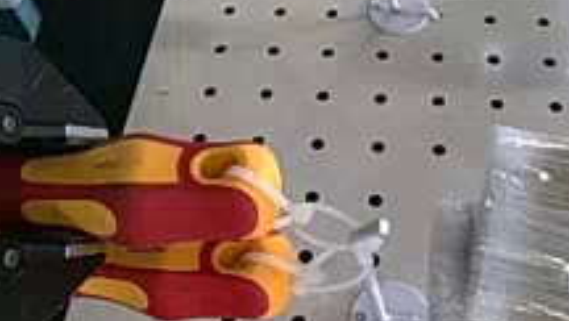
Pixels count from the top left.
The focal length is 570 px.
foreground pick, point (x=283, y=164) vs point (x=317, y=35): Point (x=283, y=164)
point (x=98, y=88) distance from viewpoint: 13 inches
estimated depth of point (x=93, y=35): 14 inches
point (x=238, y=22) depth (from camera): 13 inches
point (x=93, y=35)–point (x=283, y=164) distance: 6 inches
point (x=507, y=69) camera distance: 11 inches
